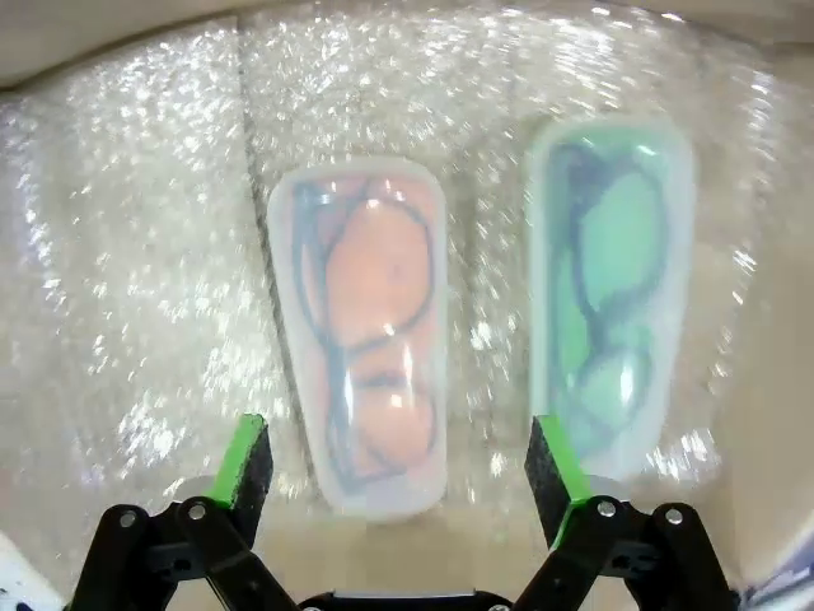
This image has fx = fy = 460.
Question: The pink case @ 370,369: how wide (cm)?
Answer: 6.6

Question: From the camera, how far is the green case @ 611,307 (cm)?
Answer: 16.0

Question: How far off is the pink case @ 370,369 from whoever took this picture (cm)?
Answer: 19.6

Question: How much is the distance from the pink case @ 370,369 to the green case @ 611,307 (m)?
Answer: 0.102

